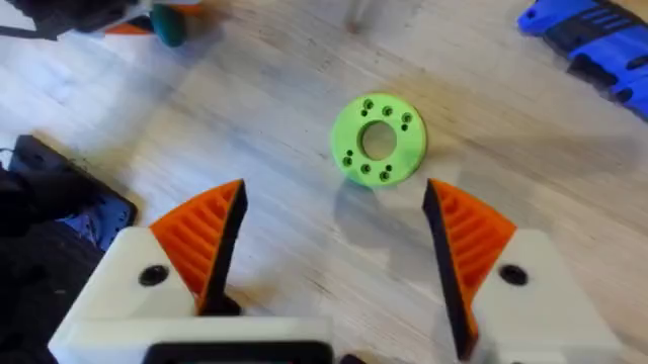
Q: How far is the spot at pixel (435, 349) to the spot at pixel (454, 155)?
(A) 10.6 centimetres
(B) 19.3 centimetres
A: (B) 19.3 centimetres
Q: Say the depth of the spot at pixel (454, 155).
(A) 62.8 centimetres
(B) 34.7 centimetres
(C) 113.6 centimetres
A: (B) 34.7 centimetres
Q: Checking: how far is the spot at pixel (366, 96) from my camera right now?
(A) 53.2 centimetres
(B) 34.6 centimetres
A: (B) 34.6 centimetres
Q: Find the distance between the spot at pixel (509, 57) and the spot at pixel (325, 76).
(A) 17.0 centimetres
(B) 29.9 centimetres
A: (A) 17.0 centimetres
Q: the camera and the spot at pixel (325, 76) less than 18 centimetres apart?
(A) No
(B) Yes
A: (A) No
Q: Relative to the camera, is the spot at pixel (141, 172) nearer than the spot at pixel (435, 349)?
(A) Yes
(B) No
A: (B) No
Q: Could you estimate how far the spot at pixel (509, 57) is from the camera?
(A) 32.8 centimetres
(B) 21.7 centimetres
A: (A) 32.8 centimetres
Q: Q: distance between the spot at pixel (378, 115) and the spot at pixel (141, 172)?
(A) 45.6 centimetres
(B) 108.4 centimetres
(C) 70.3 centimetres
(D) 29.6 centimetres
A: (D) 29.6 centimetres
